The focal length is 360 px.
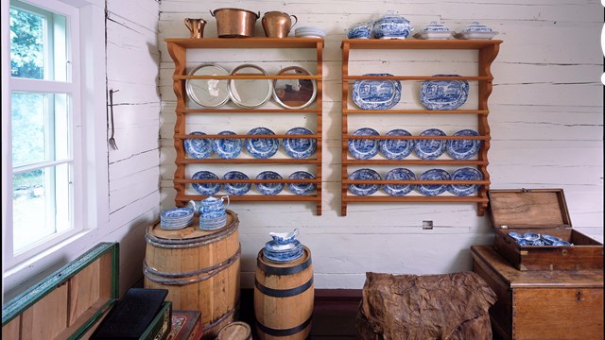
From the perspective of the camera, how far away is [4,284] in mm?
1168

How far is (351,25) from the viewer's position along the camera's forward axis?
215 cm

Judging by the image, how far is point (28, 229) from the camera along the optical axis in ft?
4.50

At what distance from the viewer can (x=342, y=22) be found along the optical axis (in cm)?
215

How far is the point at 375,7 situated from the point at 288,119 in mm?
852

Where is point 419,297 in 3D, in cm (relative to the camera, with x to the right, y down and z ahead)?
(54, 58, 164)

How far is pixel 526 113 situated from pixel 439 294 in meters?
1.29

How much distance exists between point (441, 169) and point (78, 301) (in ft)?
6.48

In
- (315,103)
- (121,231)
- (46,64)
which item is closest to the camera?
(46,64)

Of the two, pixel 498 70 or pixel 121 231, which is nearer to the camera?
pixel 121 231

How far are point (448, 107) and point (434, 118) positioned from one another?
0.10 metres

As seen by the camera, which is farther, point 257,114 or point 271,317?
point 257,114

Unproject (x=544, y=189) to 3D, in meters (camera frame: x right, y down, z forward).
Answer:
(1.48, 0.12, 2.19)

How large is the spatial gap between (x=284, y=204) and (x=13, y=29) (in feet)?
4.92

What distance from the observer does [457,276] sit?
5.70 feet

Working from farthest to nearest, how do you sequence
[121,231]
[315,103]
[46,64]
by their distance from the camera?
[315,103], [121,231], [46,64]

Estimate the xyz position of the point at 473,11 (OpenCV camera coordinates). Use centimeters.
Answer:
(103, -95, 215)

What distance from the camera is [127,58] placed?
184cm

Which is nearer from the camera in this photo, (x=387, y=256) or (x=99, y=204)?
(x=99, y=204)

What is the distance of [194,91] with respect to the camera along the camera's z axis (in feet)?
7.08

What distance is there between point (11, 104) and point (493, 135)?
94.4 inches

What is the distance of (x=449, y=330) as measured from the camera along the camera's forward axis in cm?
157

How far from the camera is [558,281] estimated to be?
1759 mm
